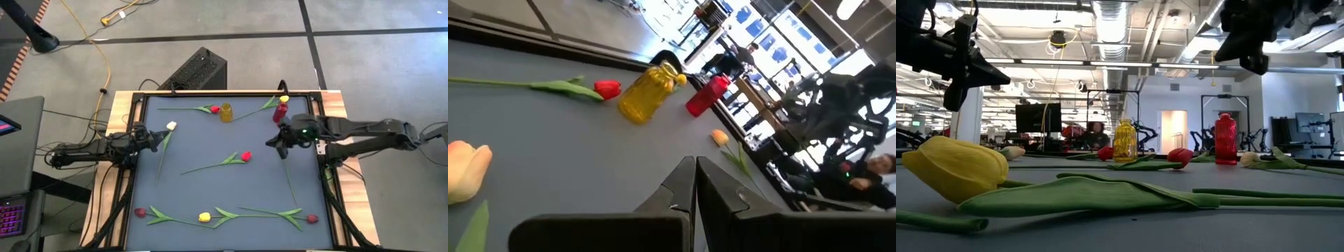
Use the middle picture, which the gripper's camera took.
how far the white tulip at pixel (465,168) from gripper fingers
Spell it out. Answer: One hundred sixty-seven millimetres
